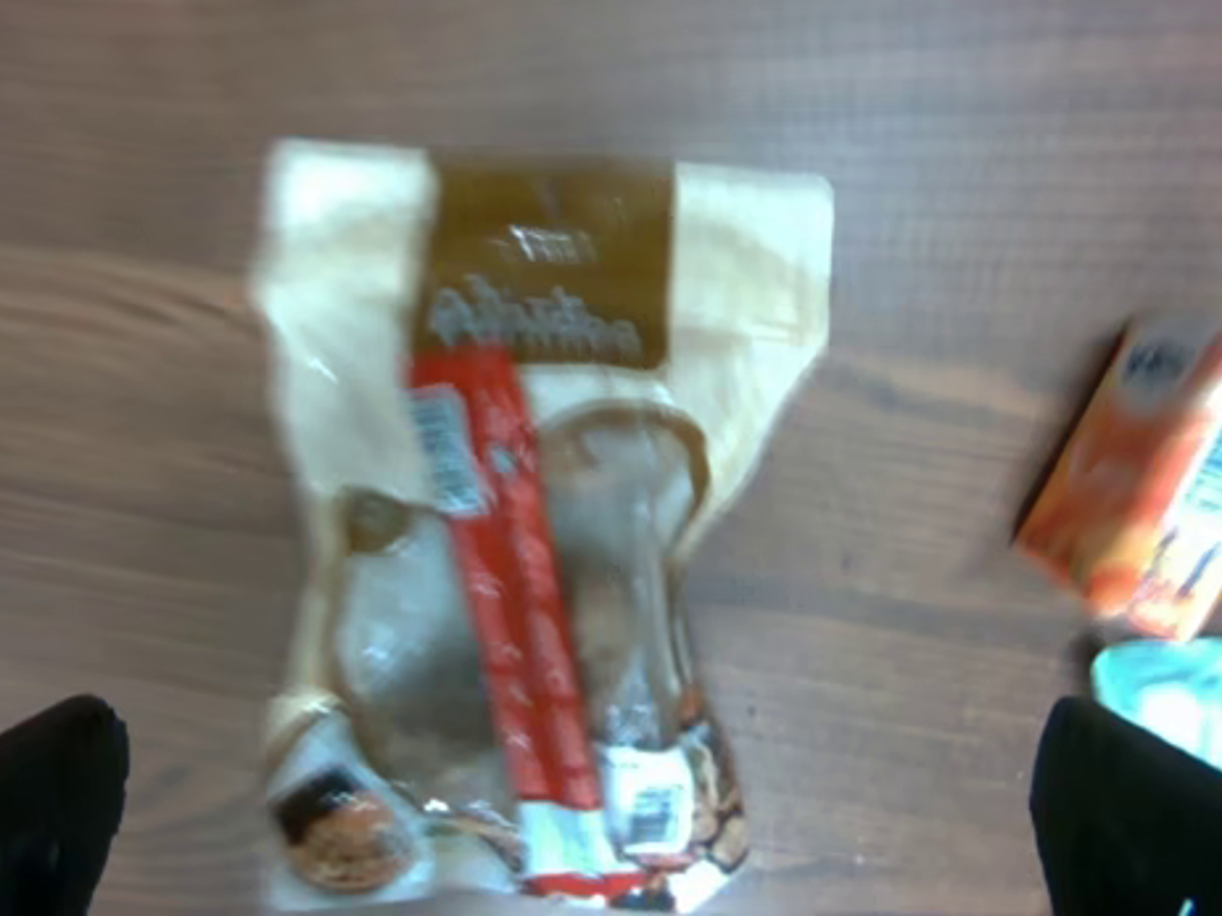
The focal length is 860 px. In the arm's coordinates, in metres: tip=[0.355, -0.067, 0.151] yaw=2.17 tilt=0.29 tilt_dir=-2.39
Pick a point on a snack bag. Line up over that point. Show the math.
Snack bag: pixel (1210, 413)
Going straight down, the gripper lands at: (586, 481)
Gap right in the image ≈ 0.144 m
Gap up in the image ≈ 0.025 m
Image right, in the arm's axes = (cos(yaw), sin(yaw)) = (cos(2.17), sin(2.17)) = (-0.564, 0.826)
Image up, in the arm's axes = (-sin(yaw), cos(yaw)) = (-0.826, -0.564)
Move = gap right * image right + gap up * image up = 0.144 * (-0.564, 0.826) + 0.025 * (-0.826, -0.564) = (-0.102, 0.105) m
New position = tip + move = (0.355, -0.067) + (-0.102, 0.105) = (0.253, 0.038) m
Length of the move = sqrt((-0.102)^2 + 0.105^2) = 0.146 m
Already lined up (within 0.02 m)? 0.146 >= 0.02, so no
